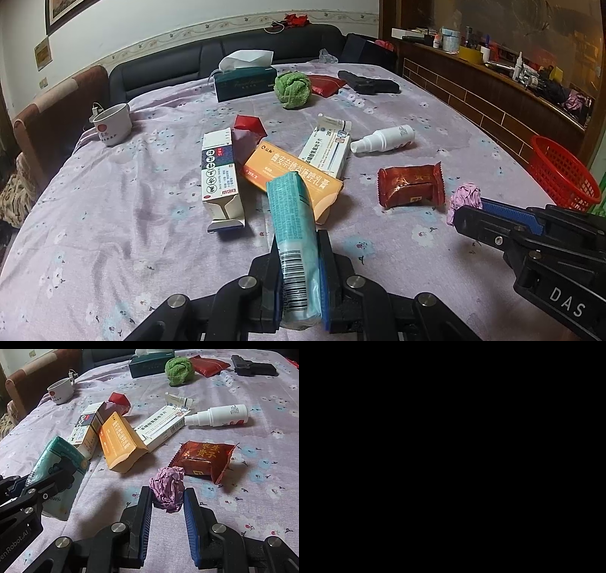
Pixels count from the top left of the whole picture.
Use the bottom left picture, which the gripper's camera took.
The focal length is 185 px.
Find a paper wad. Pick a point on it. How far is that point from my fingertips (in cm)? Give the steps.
Where the fingertips would meet: pixel (166, 495), depth: about 12.9 cm
Paper wad: pixel (167, 491), depth: about 11.3 cm
Forward = object depth - fingertip depth = 11.3 - 12.9 = -1.6 cm
Right of the fingertips: about 0.0 cm
Down from the fingertips: about -0.7 cm
Straight-line distance = sqrt(forward^2 + right^2 + down^2) = sqrt((-1.6)^2 + 0.0^2 + (-0.7)^2) = 1.7 cm
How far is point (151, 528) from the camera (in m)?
0.169
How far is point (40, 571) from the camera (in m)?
0.047
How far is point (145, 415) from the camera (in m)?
0.341
